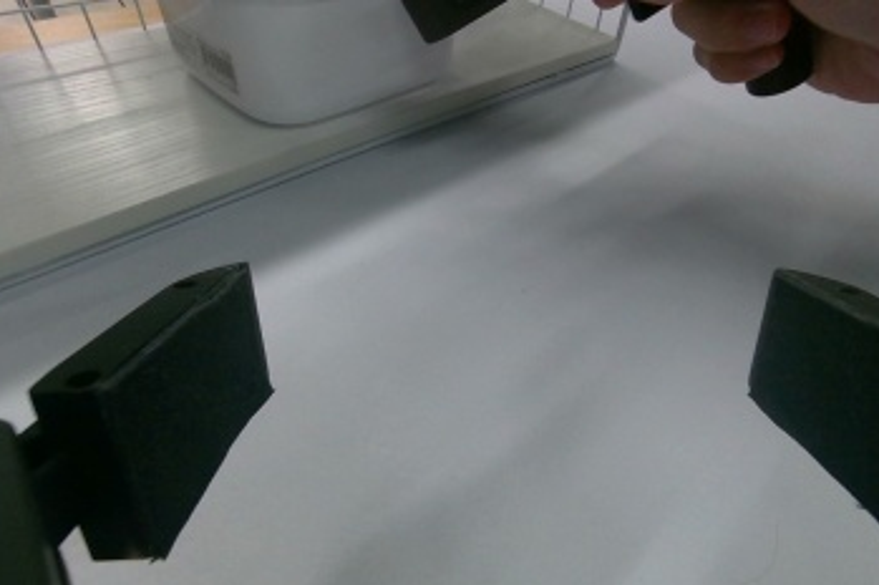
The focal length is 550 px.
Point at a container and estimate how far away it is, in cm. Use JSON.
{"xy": [303, 59], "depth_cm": 22.0}
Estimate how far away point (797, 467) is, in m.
0.166
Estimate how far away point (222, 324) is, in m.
0.083
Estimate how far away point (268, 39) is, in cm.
20.9
